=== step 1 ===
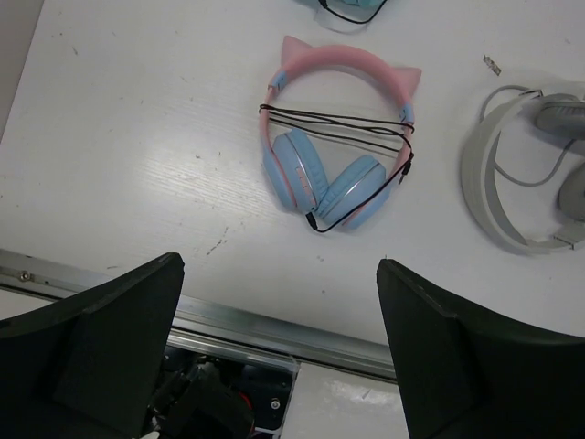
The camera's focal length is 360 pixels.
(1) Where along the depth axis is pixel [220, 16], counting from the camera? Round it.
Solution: 43cm
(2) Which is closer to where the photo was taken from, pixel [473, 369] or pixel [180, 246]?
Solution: pixel [473, 369]
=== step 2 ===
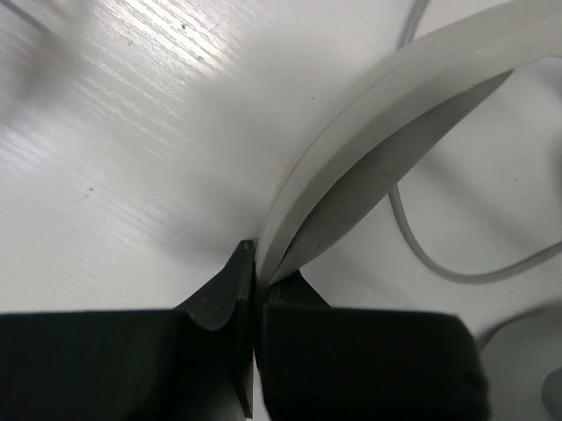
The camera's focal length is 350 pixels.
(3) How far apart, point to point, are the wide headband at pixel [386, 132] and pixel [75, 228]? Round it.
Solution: 13cm
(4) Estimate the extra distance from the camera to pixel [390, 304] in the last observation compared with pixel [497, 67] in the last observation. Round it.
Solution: 10cm
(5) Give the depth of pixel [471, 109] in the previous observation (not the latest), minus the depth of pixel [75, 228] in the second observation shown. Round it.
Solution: 32cm
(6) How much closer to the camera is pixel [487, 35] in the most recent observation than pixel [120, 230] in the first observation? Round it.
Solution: 34cm
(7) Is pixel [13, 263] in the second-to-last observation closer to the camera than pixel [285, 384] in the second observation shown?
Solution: no
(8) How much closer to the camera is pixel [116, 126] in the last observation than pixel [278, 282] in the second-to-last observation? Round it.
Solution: 30cm
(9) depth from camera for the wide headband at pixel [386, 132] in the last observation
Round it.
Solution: 8cm
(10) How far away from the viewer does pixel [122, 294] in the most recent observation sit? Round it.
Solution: 15cm
